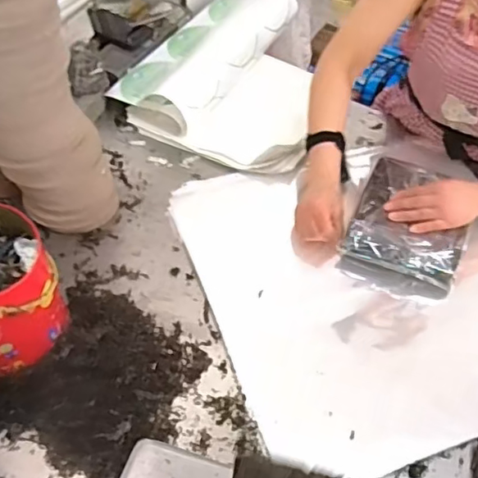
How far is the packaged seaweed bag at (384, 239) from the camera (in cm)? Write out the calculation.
Edges: (435, 172), (386, 292)
Actual size ~ 21.7 cm
Apparent size = sqrt((435 - 386)**2 + (292 - 172)**2) = 130 px
Focal length ~ 560 px
Depth = focal length * actual size / apparent size = 560 * 21.7 / 130 = 93.5 cm
